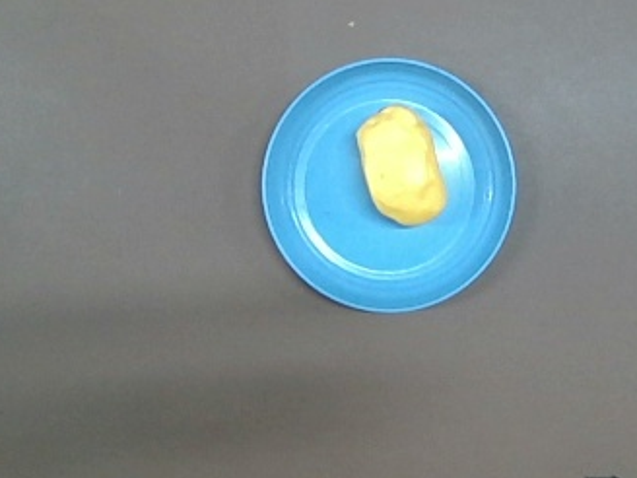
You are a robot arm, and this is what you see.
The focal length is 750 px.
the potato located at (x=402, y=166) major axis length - 3.6 inches.
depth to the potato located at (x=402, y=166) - 22.3 inches.
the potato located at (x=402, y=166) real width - 2.3 inches.
